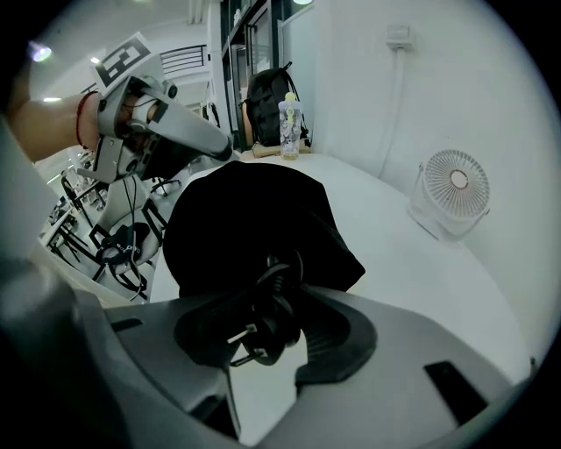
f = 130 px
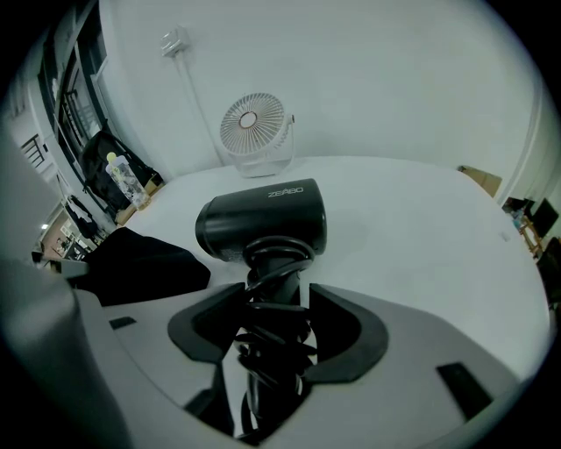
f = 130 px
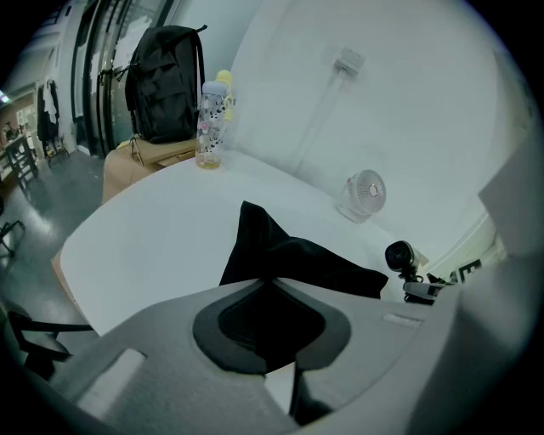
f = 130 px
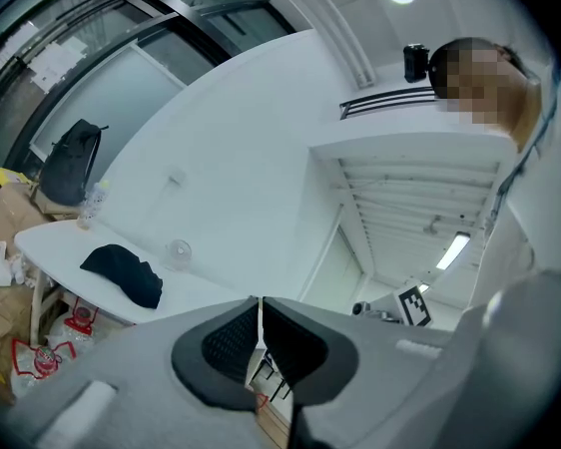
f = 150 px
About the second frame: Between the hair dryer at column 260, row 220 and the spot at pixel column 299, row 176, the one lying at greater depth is the spot at pixel column 299, row 176.
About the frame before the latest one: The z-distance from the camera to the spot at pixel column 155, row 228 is 16.0cm.
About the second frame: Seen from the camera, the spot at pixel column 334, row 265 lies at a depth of 13.1cm.
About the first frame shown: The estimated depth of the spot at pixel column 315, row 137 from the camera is 60.1cm.
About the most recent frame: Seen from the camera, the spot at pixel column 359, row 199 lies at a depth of 254.7cm.
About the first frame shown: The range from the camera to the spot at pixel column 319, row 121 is 53.6cm.
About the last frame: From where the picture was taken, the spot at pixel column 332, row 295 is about 361.1cm away.
